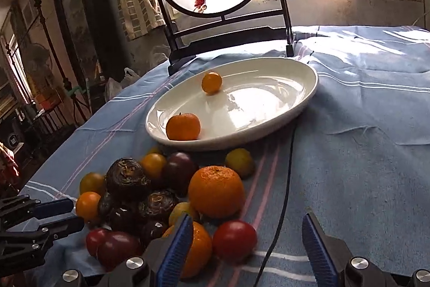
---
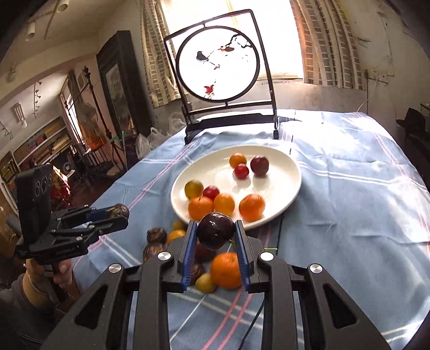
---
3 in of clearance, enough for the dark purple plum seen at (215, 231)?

Yes.

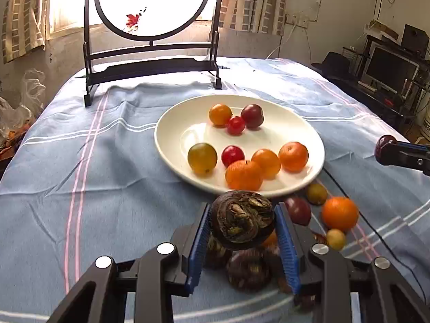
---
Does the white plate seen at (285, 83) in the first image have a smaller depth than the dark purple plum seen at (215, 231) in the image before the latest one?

No.

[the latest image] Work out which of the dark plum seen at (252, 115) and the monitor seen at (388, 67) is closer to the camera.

The dark plum.

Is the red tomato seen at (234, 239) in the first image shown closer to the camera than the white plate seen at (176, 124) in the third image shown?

Yes.

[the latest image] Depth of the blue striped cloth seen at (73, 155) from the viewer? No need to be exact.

Roughly 10 in.

